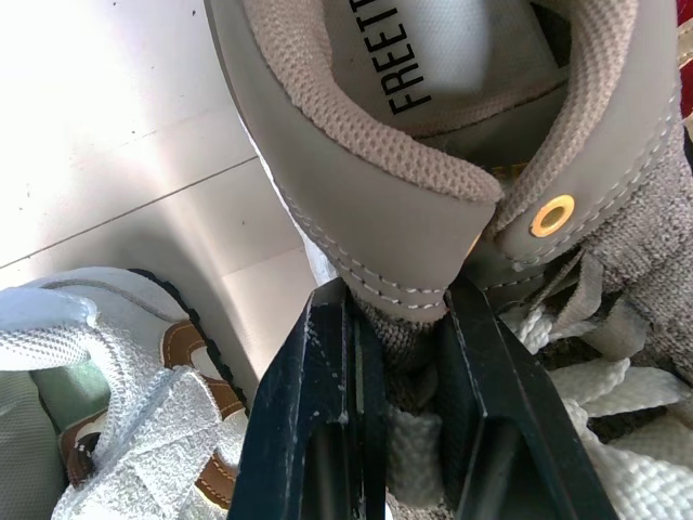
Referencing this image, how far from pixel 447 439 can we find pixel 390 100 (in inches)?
2.44

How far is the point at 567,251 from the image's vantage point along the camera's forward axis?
0.255 ft

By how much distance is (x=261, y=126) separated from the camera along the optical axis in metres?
0.061

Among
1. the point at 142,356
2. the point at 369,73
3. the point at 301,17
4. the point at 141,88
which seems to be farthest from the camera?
the point at 141,88

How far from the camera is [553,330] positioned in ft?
0.277

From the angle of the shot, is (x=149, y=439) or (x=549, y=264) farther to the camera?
(x=149, y=439)

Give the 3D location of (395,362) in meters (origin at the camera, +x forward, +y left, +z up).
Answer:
(0.072, -0.007, -0.018)

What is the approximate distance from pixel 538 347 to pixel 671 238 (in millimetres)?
30

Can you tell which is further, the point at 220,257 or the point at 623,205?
the point at 220,257

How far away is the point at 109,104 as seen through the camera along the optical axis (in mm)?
171

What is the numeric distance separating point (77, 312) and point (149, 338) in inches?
0.85

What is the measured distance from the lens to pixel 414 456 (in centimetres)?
6.6

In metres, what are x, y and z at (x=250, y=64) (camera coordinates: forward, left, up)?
(0.058, 0.014, 0.026)

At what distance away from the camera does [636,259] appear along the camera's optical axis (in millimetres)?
75

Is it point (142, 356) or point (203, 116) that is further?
point (203, 116)

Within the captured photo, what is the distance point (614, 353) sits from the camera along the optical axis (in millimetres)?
82

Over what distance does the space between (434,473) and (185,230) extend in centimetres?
14.6

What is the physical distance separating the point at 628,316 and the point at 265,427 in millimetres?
67

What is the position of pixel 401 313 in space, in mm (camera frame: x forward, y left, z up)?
(66, -8, -9)

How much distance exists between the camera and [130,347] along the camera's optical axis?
0.119 m

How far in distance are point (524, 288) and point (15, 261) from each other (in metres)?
0.204

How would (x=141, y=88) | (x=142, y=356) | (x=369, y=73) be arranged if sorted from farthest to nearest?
(x=141, y=88) > (x=142, y=356) > (x=369, y=73)

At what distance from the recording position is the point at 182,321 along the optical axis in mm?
132
